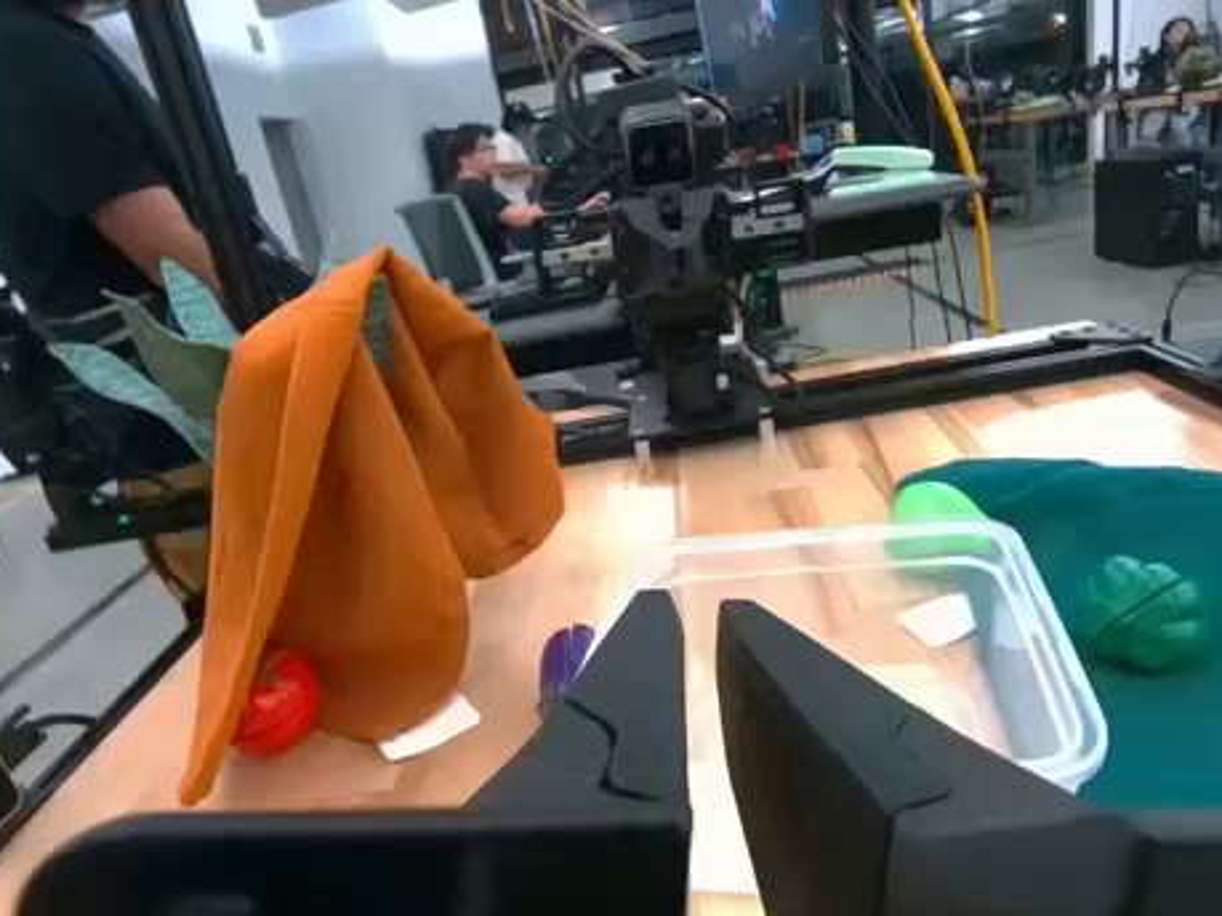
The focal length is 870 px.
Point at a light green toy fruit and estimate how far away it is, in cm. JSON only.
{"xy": [1143, 616], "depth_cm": 35.4}
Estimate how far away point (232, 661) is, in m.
0.38
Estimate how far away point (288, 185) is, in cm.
465.5
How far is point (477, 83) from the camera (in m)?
4.62
